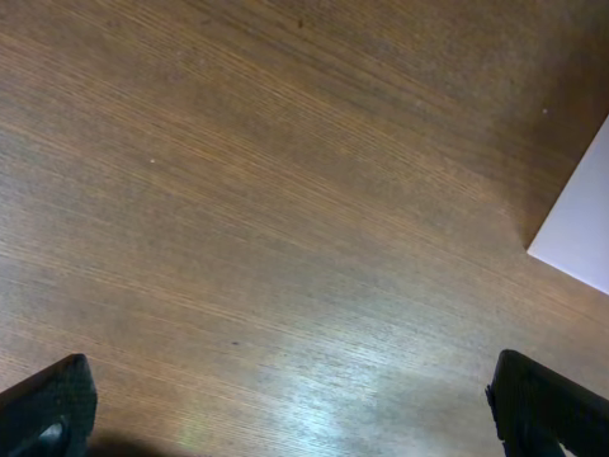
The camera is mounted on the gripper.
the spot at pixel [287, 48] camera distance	9.9 inches
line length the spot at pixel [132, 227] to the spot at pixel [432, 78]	8.7 inches
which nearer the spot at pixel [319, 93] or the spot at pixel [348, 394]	the spot at pixel [319, 93]
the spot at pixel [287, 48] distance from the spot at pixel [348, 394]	10.4 inches
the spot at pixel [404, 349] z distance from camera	13.3 inches
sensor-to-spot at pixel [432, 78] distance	10.9 inches
